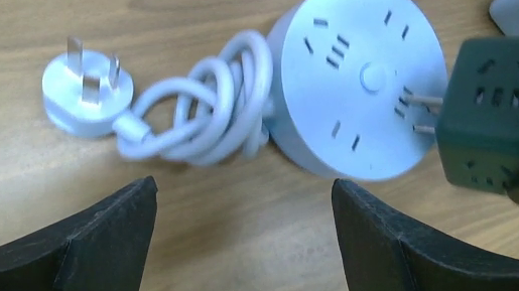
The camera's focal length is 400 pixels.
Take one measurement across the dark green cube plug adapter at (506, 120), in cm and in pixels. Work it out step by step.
True span: about 6.6 cm
Endpoints: (506, 37), (506, 194)
Span in pixels = 194 - 37 = 157 px
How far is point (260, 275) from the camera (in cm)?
20.7
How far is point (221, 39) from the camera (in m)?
0.21
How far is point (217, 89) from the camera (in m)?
0.17
